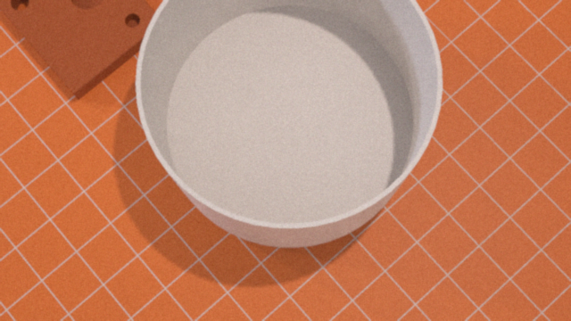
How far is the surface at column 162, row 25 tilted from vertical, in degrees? 1 deg
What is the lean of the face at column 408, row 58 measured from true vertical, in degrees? 1 deg
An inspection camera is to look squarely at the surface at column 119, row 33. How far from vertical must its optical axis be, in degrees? 0 deg
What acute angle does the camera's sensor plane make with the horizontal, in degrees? 14 deg
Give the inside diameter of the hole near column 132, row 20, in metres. 0.008 meters
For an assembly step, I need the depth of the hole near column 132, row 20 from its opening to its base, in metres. 0.007 meters
